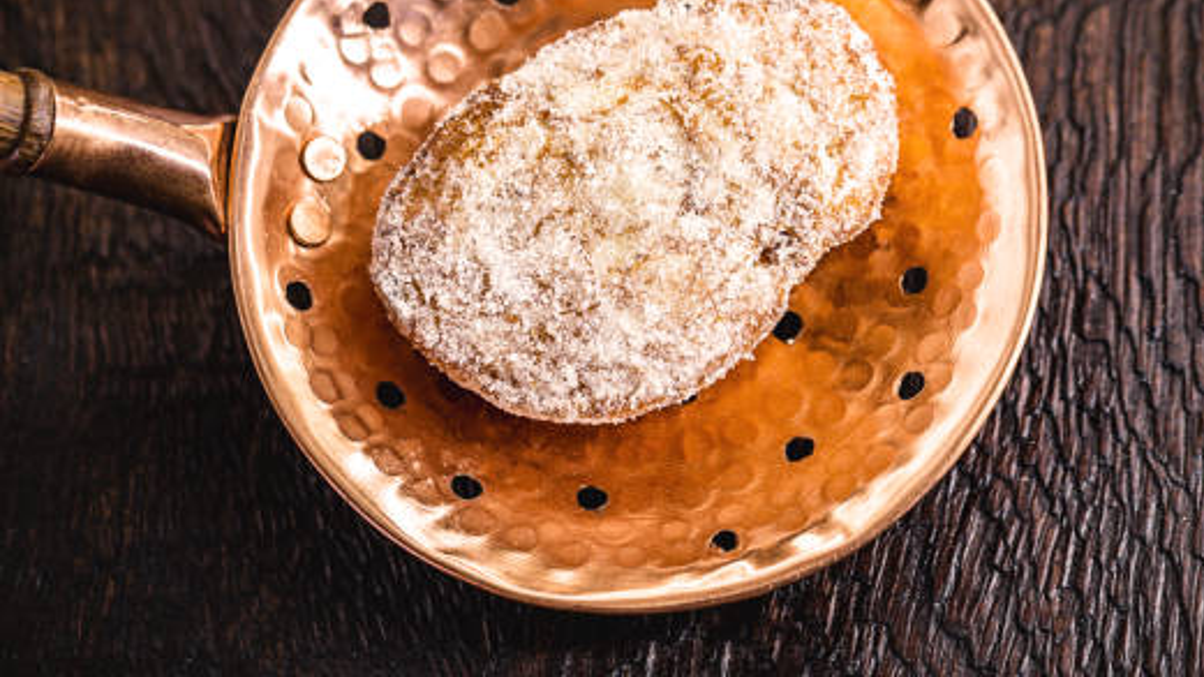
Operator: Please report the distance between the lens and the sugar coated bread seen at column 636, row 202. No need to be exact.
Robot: It's about 0.32m away.
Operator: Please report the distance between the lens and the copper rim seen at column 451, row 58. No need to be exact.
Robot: It's about 0.36m away.
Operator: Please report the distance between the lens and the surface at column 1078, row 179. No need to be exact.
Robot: It's about 0.38m away.
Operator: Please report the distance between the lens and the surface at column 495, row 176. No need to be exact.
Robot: It's about 0.32m away.
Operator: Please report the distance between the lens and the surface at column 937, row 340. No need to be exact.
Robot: It's about 0.34m away.
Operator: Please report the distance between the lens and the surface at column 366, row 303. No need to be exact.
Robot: It's about 0.34m away.
